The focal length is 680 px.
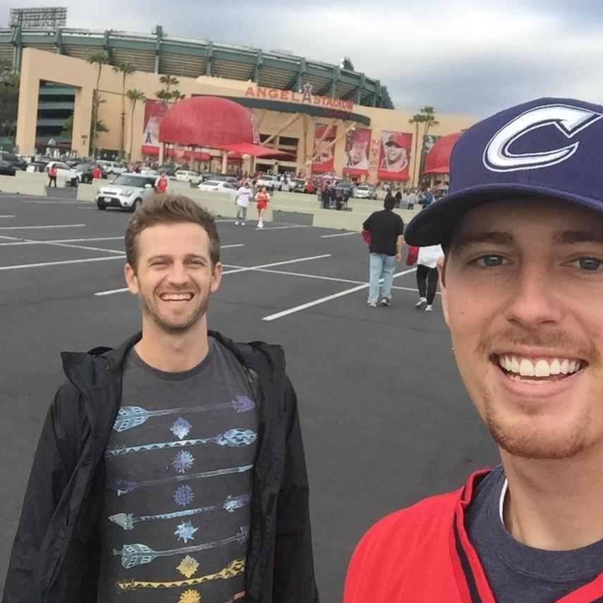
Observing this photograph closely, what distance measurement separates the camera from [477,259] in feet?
3.82

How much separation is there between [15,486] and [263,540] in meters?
2.53

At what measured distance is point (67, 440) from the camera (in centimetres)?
199

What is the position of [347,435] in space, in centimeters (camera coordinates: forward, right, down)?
(528, 36, 104)

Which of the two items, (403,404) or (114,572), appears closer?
(114,572)

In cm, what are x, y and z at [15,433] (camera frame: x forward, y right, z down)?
(483, -203, 94)

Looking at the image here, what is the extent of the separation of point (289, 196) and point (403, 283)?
1083 inches

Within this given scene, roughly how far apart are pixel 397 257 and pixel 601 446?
10156 millimetres

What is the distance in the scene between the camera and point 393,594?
1.24m

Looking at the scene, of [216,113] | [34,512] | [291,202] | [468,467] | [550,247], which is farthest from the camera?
[216,113]

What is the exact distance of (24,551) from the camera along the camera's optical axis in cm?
201

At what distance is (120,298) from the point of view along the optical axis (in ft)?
33.3

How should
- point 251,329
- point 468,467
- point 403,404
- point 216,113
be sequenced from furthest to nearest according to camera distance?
point 216,113 → point 251,329 → point 403,404 → point 468,467

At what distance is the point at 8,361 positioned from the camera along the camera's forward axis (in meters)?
6.52

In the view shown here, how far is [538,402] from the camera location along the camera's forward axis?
1064mm

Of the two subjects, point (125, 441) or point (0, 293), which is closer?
point (125, 441)

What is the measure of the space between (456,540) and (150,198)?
157 centimetres

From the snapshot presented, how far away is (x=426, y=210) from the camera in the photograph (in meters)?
1.18

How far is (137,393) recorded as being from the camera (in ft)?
6.89

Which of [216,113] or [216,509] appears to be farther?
[216,113]

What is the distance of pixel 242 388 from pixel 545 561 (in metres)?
1.31

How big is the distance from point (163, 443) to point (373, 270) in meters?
9.40

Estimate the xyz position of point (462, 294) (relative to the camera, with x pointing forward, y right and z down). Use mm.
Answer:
(1188, 280, -12)
